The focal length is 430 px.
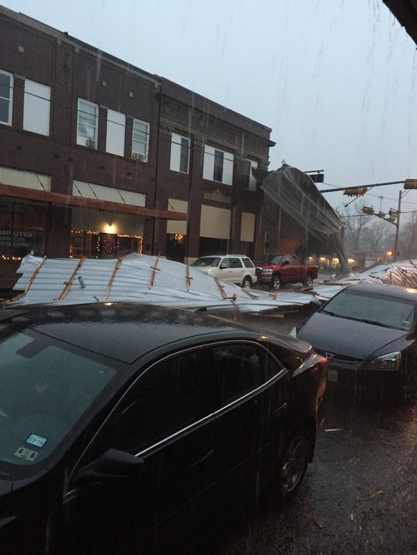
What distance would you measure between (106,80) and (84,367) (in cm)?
2198

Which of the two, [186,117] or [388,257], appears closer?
[186,117]

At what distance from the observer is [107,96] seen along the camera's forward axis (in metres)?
21.3

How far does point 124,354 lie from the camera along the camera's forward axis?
2.38 m

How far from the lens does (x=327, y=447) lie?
455cm

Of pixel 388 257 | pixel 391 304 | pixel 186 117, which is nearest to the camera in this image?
pixel 391 304

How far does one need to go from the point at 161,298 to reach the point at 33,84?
13.9m

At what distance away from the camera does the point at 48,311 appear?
3055 mm

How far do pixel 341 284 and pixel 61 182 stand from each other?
1321cm

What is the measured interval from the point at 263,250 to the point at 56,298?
24.0 m

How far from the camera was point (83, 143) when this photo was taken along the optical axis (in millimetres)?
20484

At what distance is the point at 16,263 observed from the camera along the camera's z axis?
18344 millimetres

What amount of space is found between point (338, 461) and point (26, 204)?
58.5 ft

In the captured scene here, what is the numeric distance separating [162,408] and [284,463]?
4.85 ft

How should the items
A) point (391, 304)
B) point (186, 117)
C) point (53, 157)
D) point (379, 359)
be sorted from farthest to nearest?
point (186, 117), point (53, 157), point (391, 304), point (379, 359)

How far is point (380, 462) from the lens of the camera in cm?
429

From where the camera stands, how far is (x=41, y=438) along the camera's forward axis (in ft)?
6.70

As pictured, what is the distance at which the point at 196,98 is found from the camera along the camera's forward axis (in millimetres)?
25812

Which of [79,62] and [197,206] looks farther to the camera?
[197,206]

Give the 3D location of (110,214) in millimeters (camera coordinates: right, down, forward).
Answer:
(-5161, -3338, 22312)

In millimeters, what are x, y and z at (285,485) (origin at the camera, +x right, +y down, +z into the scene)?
(630, 1699, 3459)

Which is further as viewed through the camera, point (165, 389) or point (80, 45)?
point (80, 45)

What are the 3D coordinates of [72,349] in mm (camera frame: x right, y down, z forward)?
(-783, 419, 2451)
